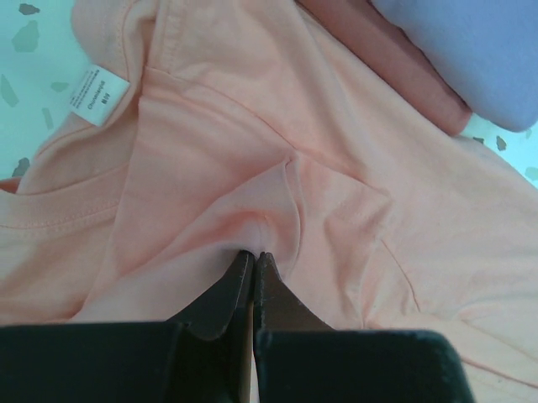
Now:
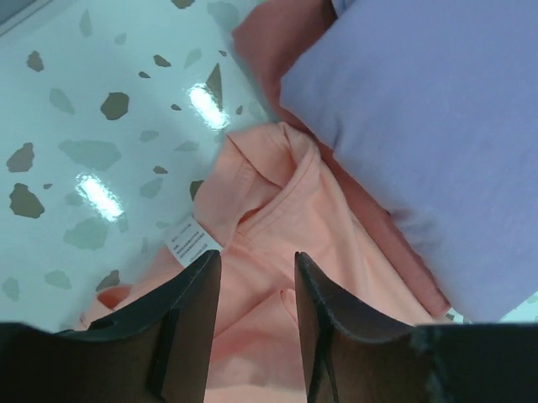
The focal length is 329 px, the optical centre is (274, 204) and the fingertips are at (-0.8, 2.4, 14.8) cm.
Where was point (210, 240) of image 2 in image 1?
[108, 76]
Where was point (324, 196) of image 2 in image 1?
out of view
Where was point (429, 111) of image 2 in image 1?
out of view
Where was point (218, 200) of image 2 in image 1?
[96, 9]
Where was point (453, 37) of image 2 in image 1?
out of view
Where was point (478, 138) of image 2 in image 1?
out of view
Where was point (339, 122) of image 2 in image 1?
out of view
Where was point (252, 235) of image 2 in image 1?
[168, 64]
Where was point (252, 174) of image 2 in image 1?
out of view
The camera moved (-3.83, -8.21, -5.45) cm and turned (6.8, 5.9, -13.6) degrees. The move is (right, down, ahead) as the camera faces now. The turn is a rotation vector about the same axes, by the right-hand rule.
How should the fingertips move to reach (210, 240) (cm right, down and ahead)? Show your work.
In image 1: (108, 76)
Lens distortion: small
Without the rotation = (108, 76) rotated by (-6.8, -5.9, 13.6) degrees = (104, 74)
Shift in y = 74 - 240 = -166 px
Pixels from centre = 74 - 204 = -130 px
Depth = (focal length * move down - pixels from centre * move ahead) / shift = (329 * (-8.21) - (-130) * (-5.45)) / (-166) = (-2701.09 - 708.5) / (-166) = -3409.59 / (-166) = 20.5 cm
Right of the camera = (x - centre x) * depth / focal length = (210 - 274) * 20.5 / 329 = -4.0 cm
Down from the camera = (y - centre y) * depth / focal length = (240 - 204) * 20.5 / 329 = 2.2 cm
From the fingertips = (right, down, depth) - fingertips = (-4.0, 2.2, 20.5) - (-0.8, 2.4, 14.8) = (-3.2, -0.2, 5.7) cm
Would closing now pinch that exact spot? no
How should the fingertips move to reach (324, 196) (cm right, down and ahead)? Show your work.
In image 1: out of view, so can't triangulate
Estimated depth ≈ 21.3 cm
Right of the camera = (x - centre x) * depth / focal length = (324 - 274) * 21.3 / 329 = 3.2 cm
Down from the camera = (y - centre y) * depth / focal length = (196 - 204) * 21.3 / 329 = -0.5 cm
From the fingertips = (right, down, depth) - fingertips = (3.2, -0.5, 21.3) - (-0.8, 2.4, 14.8) = (4.0, -2.9, 6.5) cm
Would closing now pinch that exact spot? no
